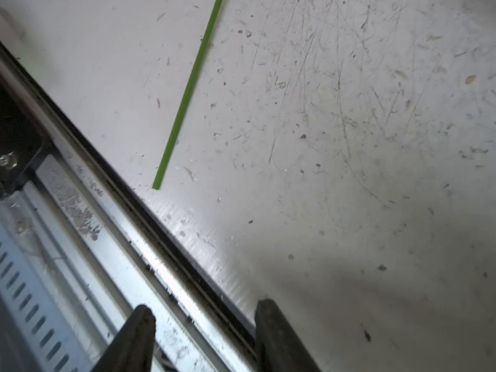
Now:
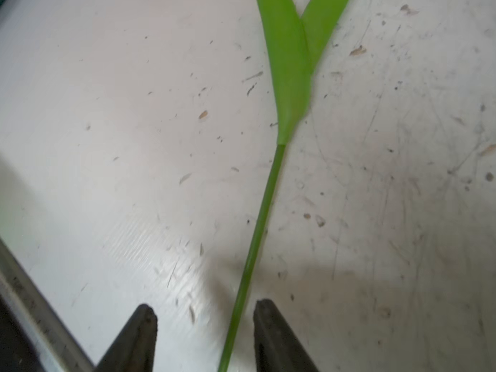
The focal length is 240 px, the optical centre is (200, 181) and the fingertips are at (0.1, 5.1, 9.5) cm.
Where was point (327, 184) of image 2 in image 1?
[255, 9]
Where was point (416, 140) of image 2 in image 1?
out of view
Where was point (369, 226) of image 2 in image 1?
[280, 33]
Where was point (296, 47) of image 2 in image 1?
out of view
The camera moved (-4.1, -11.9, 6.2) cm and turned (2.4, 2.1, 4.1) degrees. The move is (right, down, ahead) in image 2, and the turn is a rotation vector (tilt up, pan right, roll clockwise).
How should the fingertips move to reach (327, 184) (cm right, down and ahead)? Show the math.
Match in image 1: (255, 9)
Lens distortion: small, but non-square pixels can throw off triangulation
Depth by eye ~ 12.9 cm
Right of the camera = (x - centre x) * depth / focal length = (327 - 200) * 12.9 / 240 = 6.8 cm
Down from the camera = (y - centre y) * depth / focal length = (184 - 181) * 12.9 / 240 = 0.2 cm
From the fingertips = (right, down, depth) - fingertips = (6.8, 0.2, 12.9) - (0.1, 5.1, 9.5) = (6.7, -4.9, 3.4) cm
Between the fingers? no
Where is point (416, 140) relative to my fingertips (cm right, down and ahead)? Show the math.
Match in image 1: out of view, so can't triangulate
Depth by eye ~ 12.2 cm
Right of the camera = (x - centre x) * depth / focal length = (416 - 200) * 12.2 / 240 = 11.0 cm
Down from the camera = (y - centre y) * depth / focal length = (140 - 181) * 12.2 / 240 = -2.1 cm
From the fingertips = (right, down, depth) - fingertips = (11.0, -2.1, 12.2) - (0.1, 5.1, 9.5) = (10.9, -7.2, 2.7) cm
Between the fingers? no
